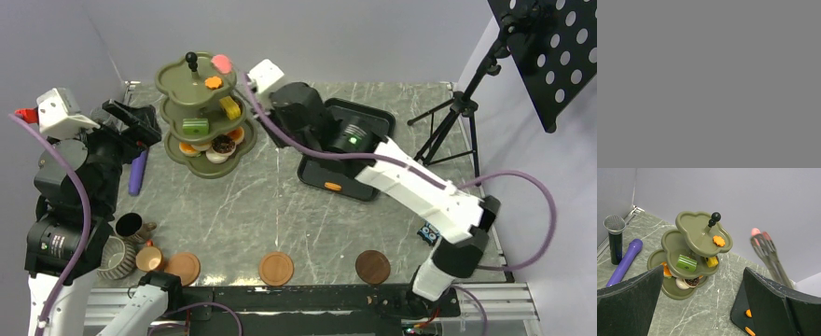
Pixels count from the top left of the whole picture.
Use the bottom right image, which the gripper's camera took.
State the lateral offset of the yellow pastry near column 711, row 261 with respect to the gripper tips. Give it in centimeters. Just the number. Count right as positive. +1.5
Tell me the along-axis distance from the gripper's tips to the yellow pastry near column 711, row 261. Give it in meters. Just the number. 0.227
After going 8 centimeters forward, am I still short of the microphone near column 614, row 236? Yes.
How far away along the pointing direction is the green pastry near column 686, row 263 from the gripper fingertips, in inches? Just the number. 7.2
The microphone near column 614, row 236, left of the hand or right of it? left
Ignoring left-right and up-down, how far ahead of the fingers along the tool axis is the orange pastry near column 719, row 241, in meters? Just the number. 0.231
